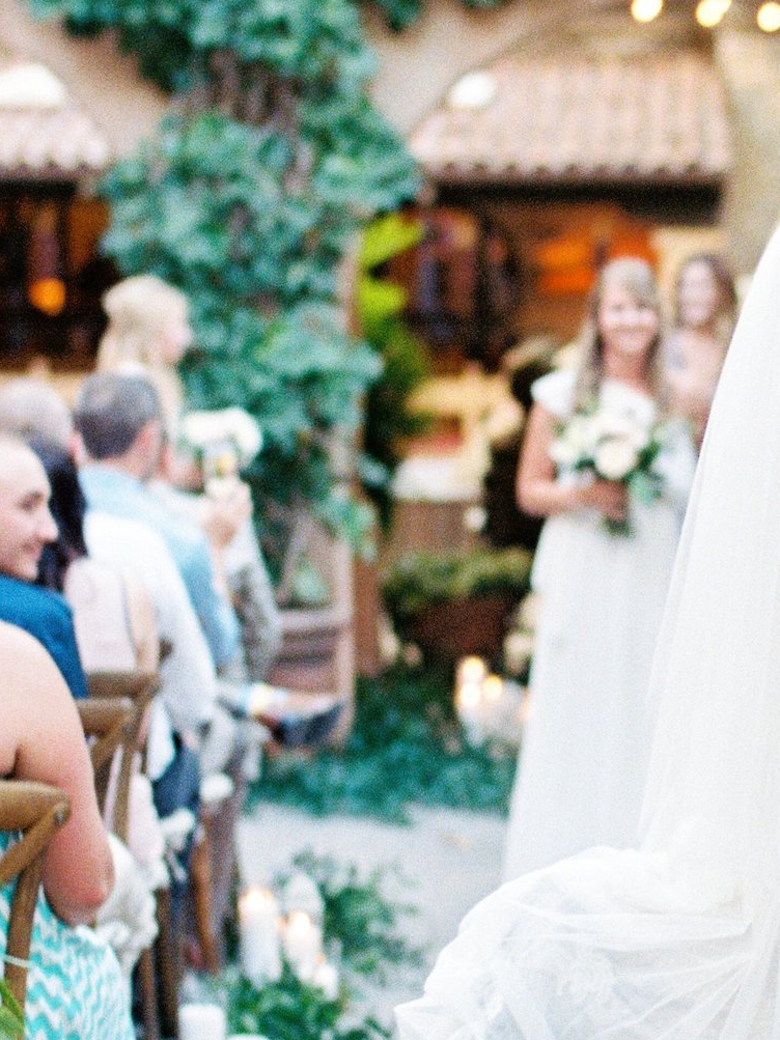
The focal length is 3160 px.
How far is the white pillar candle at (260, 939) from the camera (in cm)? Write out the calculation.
Opposite edges: (256, 884), (262, 983)
Physical size ~ 25.0 cm
Size in pixels = sqrt((262 - 256)**2 + (983 - 884)**2) = 99 px
Depth = focal length * physical size / size in pixels = 3160 * 25.0 / 99 = 798.0 cm
